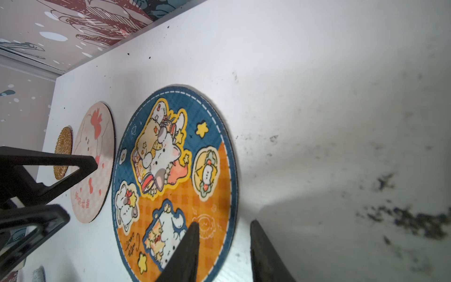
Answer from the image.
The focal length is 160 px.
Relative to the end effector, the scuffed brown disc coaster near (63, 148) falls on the left.
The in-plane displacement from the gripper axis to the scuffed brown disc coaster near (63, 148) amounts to 14 inches left and 3 inches down.
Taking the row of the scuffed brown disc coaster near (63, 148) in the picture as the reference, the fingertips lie below it.
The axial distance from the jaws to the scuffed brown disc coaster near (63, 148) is 9 inches.
